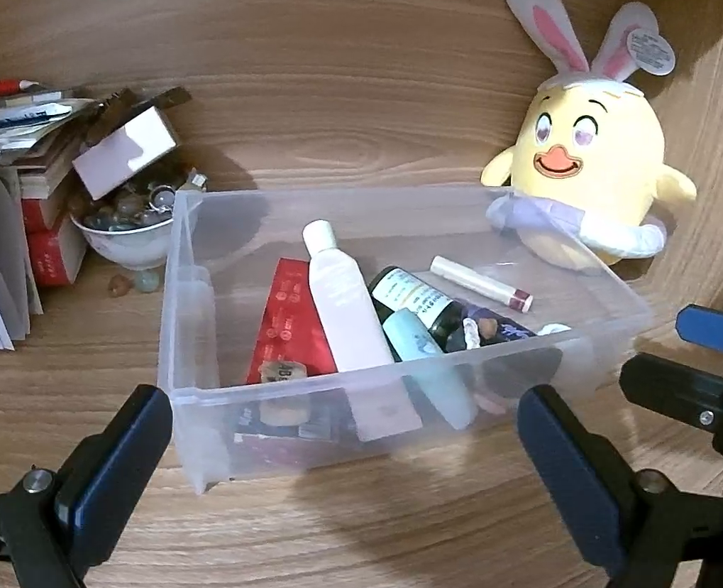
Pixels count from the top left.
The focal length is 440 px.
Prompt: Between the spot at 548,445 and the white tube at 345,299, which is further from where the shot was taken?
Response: the white tube at 345,299

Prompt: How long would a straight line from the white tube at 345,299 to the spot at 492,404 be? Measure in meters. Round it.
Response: about 0.10 metres

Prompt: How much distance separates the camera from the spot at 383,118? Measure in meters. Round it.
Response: about 0.37 metres

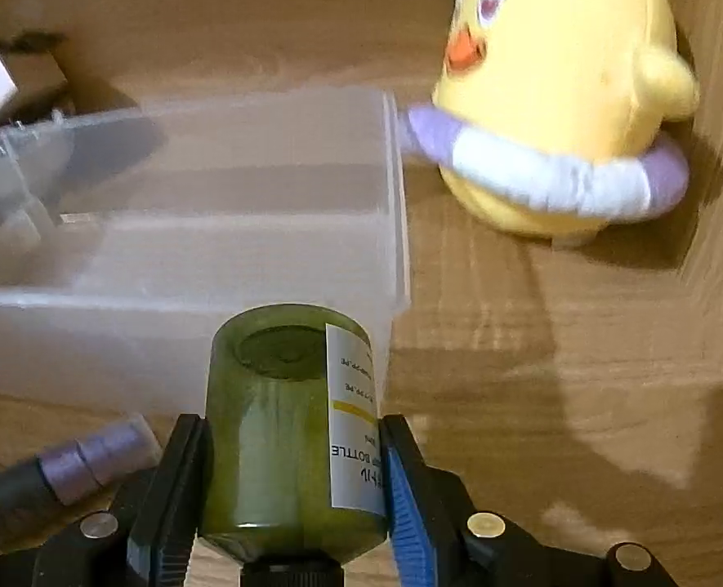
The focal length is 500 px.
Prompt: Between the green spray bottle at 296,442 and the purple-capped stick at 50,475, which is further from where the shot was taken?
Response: the purple-capped stick

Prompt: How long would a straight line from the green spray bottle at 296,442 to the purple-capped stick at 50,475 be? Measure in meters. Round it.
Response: about 0.12 metres

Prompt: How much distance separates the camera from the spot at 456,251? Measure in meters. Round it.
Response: about 0.28 metres

